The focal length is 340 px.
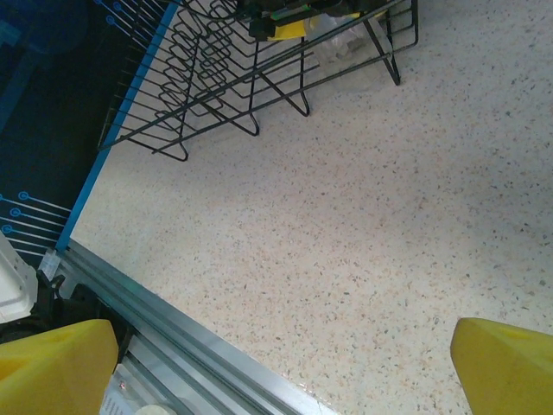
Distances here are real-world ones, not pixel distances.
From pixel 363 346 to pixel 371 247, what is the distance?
0.287ft

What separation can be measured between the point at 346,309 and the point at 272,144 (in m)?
0.231

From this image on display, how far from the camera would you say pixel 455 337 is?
0.093 metres

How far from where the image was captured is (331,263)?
335 mm

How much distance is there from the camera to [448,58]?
0.337 meters

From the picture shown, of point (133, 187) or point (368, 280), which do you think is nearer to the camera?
point (368, 280)

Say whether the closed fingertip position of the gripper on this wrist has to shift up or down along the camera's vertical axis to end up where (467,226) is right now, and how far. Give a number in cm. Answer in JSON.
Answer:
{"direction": "up", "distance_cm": 2.2}

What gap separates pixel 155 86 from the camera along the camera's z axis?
70.4 cm

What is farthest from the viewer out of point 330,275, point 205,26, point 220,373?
point 205,26

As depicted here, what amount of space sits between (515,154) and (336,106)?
194 mm

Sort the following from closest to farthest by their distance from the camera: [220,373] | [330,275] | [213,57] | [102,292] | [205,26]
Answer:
1. [330,275]
2. [220,373]
3. [102,292]
4. [213,57]
5. [205,26]

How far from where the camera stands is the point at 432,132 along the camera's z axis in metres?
0.321

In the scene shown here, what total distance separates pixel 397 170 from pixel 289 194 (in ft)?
0.405

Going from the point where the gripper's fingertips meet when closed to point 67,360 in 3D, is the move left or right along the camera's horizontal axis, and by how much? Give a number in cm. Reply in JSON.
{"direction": "left", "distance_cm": 4.8}

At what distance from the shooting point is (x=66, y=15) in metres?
0.690

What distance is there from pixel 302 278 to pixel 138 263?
299 mm

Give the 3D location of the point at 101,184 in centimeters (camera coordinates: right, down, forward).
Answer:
(-36.5, -5.5, 69.7)

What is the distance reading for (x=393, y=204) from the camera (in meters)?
0.319

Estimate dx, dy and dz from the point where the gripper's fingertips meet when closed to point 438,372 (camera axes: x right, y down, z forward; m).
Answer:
(0.120, 0.087, 0.160)

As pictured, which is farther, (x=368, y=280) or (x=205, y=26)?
(x=205, y=26)

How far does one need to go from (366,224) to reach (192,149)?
332mm

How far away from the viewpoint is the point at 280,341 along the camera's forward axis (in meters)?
0.338

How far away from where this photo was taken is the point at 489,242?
263mm

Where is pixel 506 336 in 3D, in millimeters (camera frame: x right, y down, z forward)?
(53, 29, 77)

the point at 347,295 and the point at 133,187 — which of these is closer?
the point at 347,295

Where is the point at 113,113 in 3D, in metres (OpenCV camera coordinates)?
(-0.384, -0.228, 0.786)

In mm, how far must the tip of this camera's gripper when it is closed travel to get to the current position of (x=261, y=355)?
277
